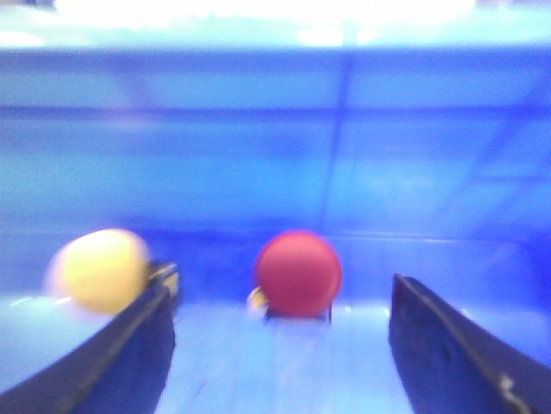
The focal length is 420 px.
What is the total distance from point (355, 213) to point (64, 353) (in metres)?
0.179

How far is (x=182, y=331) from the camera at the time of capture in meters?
0.241

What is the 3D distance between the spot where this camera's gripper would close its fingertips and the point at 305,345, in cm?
12.9

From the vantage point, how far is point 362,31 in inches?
4.94

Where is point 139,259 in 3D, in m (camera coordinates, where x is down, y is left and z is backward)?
(0.027, 0.061, -0.186)

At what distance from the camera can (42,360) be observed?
23.6 cm

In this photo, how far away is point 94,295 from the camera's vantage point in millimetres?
178

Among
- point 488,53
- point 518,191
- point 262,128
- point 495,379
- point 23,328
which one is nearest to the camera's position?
point 495,379

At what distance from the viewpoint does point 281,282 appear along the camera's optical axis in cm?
18.0

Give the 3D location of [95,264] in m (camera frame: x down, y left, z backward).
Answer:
(0.028, 0.079, -0.182)

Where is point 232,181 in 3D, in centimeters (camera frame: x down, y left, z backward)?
(-0.8, 2.2, -20.0)

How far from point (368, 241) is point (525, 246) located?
87 millimetres

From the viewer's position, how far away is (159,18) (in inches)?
5.10

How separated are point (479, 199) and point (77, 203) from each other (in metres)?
0.208

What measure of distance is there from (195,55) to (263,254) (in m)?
0.091

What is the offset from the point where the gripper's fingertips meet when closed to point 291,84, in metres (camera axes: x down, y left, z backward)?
(-0.069, -0.003, -0.022)

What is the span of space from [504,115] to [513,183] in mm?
55

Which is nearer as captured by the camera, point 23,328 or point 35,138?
point 35,138

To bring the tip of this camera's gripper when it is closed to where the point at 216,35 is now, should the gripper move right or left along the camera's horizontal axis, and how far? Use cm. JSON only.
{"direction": "left", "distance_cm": 1.9}

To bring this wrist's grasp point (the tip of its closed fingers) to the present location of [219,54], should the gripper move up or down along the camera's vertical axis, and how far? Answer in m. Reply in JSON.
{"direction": "up", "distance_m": 0.075}

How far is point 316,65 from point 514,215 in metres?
0.152

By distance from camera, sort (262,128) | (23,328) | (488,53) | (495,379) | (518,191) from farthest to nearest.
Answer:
1. (23,328)
2. (518,191)
3. (262,128)
4. (488,53)
5. (495,379)

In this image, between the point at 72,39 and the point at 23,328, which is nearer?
the point at 72,39

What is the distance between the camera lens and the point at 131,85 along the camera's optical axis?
142 mm

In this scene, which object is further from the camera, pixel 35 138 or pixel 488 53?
pixel 35 138

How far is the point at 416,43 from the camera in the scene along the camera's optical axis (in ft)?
0.409

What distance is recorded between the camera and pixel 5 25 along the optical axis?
0.430 feet
